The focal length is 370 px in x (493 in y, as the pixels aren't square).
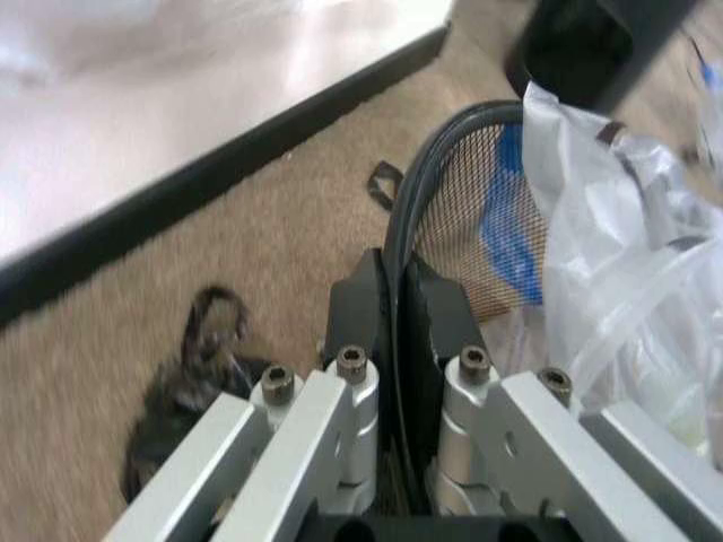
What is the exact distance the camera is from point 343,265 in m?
0.434

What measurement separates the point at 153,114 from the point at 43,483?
0.222m

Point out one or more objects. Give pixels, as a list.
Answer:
- trash bin (475, 226)

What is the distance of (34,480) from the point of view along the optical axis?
0.863ft

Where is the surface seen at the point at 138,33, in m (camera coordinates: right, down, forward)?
(-0.116, -0.094, 0.189)

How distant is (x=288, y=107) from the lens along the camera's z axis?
1.429ft

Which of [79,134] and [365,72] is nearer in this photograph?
[79,134]

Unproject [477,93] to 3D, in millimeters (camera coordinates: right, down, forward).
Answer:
(223, -258, 699)

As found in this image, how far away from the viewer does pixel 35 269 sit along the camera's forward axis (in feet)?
0.924

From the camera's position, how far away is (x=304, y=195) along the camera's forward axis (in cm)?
45.6

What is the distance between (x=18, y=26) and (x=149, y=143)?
0.154 m

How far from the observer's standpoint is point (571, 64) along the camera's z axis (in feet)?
2.167

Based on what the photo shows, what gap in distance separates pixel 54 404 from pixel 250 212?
0.219 metres

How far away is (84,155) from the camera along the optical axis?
0.263m

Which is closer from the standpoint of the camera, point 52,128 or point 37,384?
point 52,128

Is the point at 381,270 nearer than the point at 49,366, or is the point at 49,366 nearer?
the point at 381,270

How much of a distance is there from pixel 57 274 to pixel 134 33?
200mm

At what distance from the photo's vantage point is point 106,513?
269 millimetres
